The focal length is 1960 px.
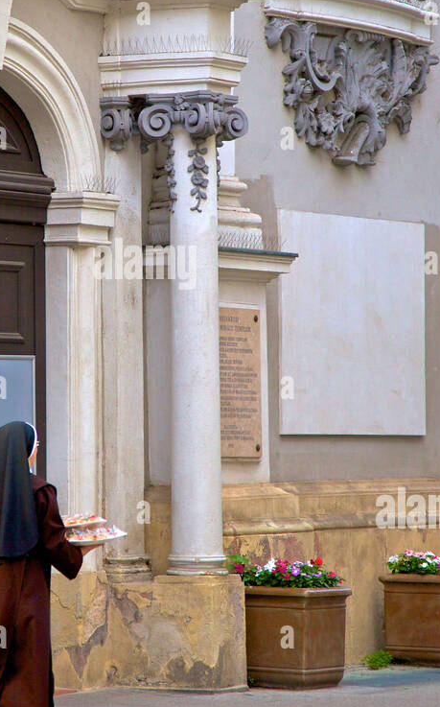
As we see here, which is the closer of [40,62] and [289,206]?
[40,62]

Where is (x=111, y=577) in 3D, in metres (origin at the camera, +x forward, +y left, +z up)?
(12.92, 0.71, -1.47)

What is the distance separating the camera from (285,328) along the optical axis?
1460 centimetres

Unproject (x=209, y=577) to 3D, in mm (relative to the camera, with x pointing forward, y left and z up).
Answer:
(12691, 69, -1444)

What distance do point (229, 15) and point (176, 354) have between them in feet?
7.44

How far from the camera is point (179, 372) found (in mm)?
12841

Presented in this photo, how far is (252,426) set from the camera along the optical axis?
46.2 feet

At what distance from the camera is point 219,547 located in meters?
12.9

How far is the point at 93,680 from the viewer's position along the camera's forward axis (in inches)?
499

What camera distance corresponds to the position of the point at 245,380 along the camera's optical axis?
14.0 metres

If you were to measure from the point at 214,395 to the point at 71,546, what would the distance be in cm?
397

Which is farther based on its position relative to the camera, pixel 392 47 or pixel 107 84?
pixel 392 47

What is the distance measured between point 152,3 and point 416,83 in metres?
3.71

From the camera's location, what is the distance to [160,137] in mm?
12841

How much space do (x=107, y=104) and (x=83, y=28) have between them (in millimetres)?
523

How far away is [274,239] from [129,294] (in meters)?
1.78

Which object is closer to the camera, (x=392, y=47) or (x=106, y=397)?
(x=106, y=397)

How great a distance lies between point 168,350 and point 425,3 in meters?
4.44

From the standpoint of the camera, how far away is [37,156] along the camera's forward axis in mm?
12914

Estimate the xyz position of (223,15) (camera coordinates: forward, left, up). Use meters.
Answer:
(12.91, -0.03, 2.22)

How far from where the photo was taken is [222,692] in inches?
495
